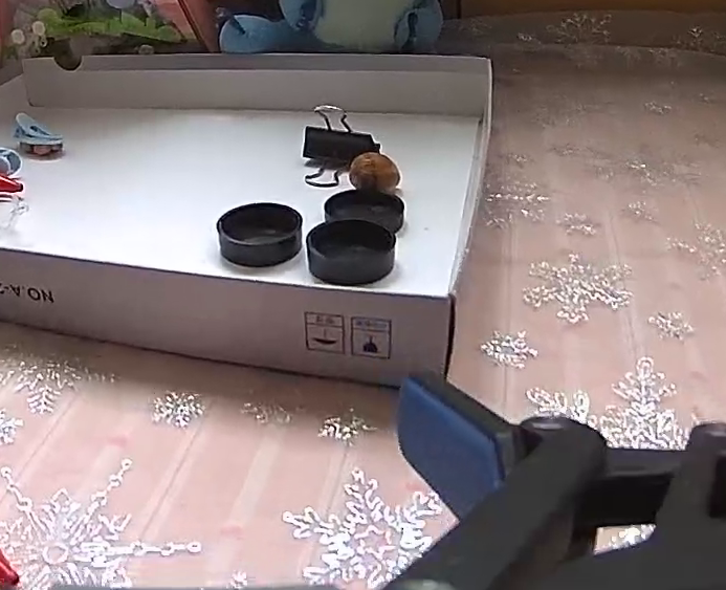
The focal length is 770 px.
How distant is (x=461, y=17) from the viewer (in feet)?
1.662

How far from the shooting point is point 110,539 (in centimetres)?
19.2

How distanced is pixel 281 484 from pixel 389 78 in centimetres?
26.7

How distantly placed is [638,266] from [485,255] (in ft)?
0.202

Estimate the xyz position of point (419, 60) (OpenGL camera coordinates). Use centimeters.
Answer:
(3.3, 12.4, -40.7)

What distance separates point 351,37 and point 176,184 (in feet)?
0.455

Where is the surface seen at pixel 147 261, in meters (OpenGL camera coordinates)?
(-0.086, 0.013, -0.303)

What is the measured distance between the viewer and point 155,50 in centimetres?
45.3

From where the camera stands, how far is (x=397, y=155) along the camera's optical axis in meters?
0.377

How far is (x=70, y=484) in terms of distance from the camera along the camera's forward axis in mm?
206

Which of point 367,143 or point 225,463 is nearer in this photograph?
point 225,463

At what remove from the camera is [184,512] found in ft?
0.660

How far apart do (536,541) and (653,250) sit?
0.818 ft

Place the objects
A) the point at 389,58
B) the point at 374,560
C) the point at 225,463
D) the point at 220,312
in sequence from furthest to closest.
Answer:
the point at 389,58 → the point at 220,312 → the point at 225,463 → the point at 374,560

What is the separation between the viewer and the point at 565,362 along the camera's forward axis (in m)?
0.251

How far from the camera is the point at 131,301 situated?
243 mm

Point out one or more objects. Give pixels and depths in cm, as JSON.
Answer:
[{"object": "box", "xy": [205, 298], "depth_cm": 23.6}]

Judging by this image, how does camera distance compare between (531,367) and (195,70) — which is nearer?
(531,367)
